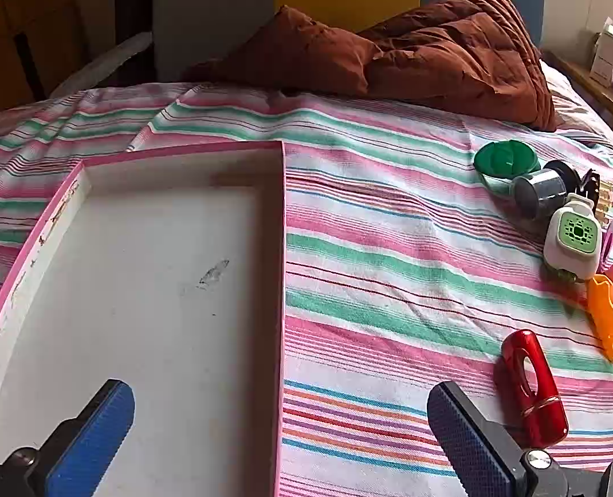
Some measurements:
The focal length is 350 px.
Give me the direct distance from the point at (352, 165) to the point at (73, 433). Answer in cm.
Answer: 28.2 cm
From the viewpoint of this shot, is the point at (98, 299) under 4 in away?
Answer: No
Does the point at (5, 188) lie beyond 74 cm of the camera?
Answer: No
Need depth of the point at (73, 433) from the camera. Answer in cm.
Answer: 6.5 cm
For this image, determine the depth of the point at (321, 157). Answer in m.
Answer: 0.306 m
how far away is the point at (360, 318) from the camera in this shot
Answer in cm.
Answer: 20.0 cm
